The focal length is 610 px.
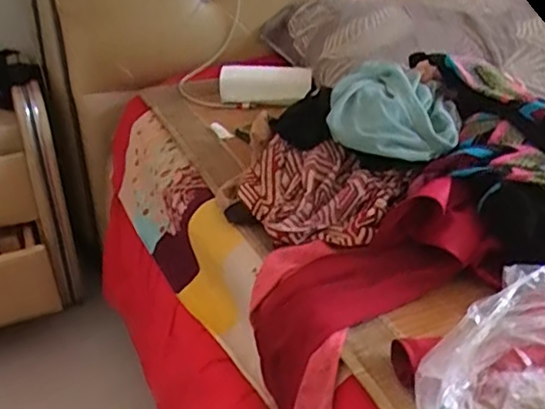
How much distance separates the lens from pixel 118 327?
1.156 meters

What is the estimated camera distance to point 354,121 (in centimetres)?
65.1

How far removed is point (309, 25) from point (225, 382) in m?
0.660

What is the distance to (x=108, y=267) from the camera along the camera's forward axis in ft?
3.758

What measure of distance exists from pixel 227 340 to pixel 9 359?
2.038 ft

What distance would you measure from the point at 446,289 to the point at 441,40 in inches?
21.34

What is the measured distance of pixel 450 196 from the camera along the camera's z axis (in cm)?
61.2

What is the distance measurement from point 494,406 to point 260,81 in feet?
2.377

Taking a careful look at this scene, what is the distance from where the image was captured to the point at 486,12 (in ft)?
3.364

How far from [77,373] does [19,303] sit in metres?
0.190

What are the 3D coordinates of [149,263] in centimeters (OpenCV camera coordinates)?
(-21.1, 10.1, 104.5)

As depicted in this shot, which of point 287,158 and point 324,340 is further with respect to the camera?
point 287,158

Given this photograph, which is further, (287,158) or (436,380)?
(287,158)

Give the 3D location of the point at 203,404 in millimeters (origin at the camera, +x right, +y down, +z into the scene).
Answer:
(-78, 226, 693)

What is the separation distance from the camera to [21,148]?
3.864ft

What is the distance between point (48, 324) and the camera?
113.0 centimetres

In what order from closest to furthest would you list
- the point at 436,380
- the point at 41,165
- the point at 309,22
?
the point at 436,380 → the point at 309,22 → the point at 41,165

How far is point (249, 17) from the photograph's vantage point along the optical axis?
1079 millimetres

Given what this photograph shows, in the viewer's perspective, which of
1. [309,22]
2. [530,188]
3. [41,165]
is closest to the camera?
[530,188]

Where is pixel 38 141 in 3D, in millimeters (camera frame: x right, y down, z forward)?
(-416, -112, 1081)

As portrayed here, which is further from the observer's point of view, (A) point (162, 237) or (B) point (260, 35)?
(B) point (260, 35)

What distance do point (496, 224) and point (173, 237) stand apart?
46.7 centimetres

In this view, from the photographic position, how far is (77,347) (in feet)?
3.792
